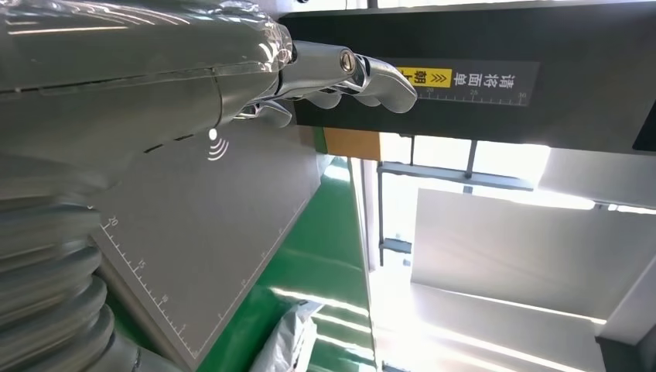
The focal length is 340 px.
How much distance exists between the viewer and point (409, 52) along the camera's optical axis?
355 millimetres

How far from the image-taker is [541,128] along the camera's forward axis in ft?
1.107

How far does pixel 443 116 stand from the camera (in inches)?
14.74

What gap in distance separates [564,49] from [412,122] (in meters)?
0.155

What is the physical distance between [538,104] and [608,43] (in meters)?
0.068

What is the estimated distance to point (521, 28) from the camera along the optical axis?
11.93 inches

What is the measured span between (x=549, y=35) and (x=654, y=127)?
0.418 ft

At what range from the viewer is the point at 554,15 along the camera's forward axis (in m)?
0.289

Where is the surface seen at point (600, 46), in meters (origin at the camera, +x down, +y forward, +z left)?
(-0.122, 0.287, -0.236)

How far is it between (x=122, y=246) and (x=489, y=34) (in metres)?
0.364

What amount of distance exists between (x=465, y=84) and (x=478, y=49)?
36 mm

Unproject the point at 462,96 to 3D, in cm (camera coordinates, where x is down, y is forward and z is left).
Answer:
(-9.8, 35.4, -14.2)

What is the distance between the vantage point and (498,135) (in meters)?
0.358

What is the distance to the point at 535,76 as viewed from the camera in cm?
31.7

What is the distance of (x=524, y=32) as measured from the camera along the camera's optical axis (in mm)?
304

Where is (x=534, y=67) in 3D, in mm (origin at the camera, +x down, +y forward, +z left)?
(-114, 314, -195)

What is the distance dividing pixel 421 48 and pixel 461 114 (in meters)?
0.083

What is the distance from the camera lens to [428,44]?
0.343 meters
